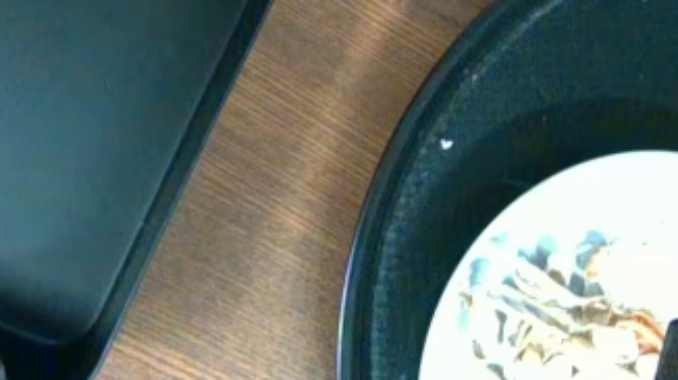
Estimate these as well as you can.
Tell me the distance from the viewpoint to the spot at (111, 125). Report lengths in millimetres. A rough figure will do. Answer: 250
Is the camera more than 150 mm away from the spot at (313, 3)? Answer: Yes.
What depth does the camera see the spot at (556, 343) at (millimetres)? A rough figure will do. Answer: 269
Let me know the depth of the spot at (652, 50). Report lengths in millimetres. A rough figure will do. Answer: 281
